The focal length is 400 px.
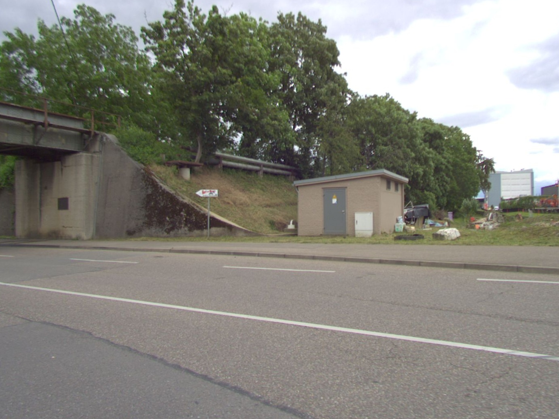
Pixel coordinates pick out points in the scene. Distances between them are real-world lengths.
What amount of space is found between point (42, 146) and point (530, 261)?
68.5 feet

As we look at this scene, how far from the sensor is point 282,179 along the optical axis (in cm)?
3479

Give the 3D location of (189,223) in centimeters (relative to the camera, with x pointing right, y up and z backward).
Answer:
(-430, -63, -1961)

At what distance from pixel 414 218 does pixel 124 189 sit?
24378mm

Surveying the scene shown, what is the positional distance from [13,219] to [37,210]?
3482mm

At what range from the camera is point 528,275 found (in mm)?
7685

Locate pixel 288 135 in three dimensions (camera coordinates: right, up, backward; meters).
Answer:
(0.71, 5.73, -31.97)

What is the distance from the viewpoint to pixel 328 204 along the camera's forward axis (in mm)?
20083

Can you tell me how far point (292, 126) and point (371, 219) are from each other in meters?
21.1

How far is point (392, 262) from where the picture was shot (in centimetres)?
977

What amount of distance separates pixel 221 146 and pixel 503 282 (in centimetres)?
1898

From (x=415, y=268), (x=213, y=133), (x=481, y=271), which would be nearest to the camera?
(x=481, y=271)

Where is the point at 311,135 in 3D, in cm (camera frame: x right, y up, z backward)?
(280, 627, -3483)

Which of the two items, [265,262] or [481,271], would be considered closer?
[481,271]

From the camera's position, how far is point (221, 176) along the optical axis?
87.9ft

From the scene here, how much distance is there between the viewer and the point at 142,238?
787 inches

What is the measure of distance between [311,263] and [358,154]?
20761mm

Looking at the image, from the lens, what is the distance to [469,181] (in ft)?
220

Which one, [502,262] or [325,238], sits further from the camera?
[325,238]

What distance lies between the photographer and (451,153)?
69629 millimetres

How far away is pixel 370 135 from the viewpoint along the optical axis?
150ft

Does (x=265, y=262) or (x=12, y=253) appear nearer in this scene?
(x=265, y=262)

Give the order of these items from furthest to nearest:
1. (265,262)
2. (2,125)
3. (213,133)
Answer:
(213,133) > (2,125) > (265,262)
